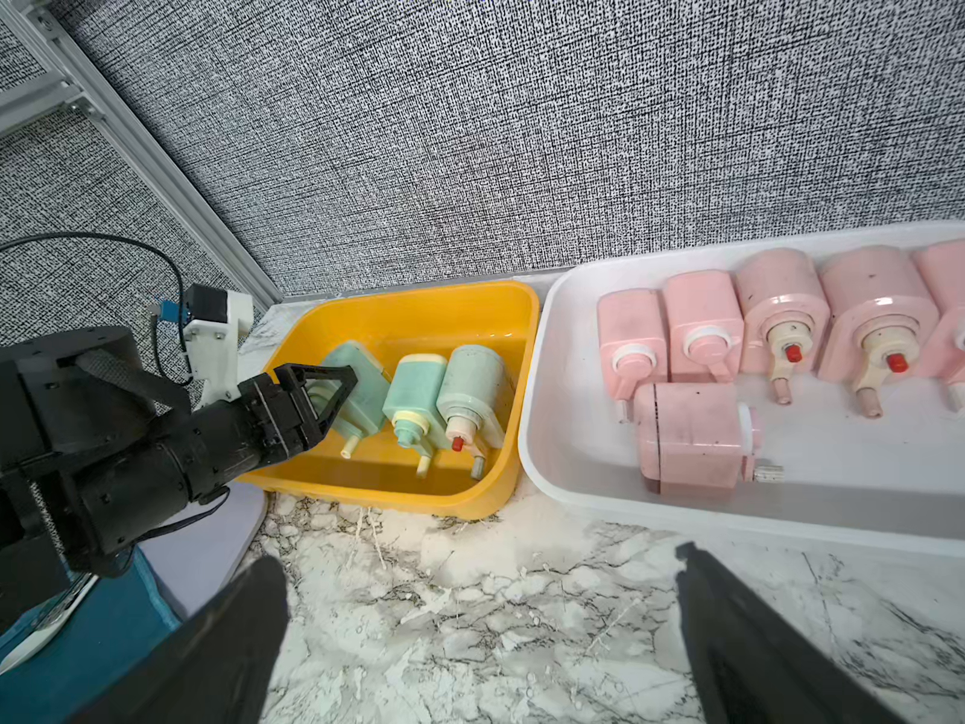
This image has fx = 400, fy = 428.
How far does the camera sit from the white box at <794, 501> in inches? Use a full sentence.
Answer:
The image puts the white box at <794, 501> at a depth of 11.7 inches.
Is the target, the white box at <794, 501>, left or right of where the fingers are? Use a full sentence.
Answer:
To bring the tool in line with the white box at <794, 501>, nudge it right.
